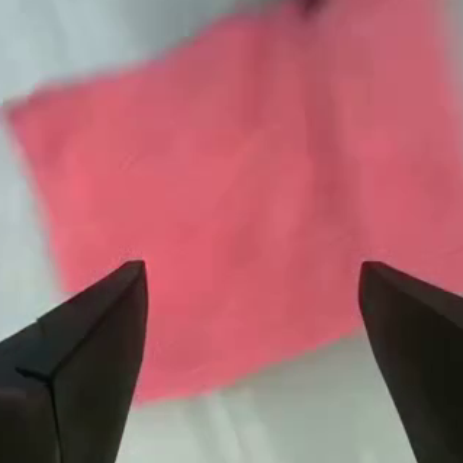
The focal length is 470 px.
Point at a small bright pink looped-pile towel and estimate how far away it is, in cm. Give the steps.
Location: (256, 163)
Edge pixels: (52, 246), (460, 99)
Size in the image = √((460 − 52)² + (246 − 99)²) = 434 px
Physical size ≈ 17.8 cm
Depth = focal length × physical size / size in the image = 470 × 17.8 / 434 = 19.3 cm
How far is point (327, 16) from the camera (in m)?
0.198
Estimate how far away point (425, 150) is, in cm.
18.6
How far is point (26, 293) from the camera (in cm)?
19.5
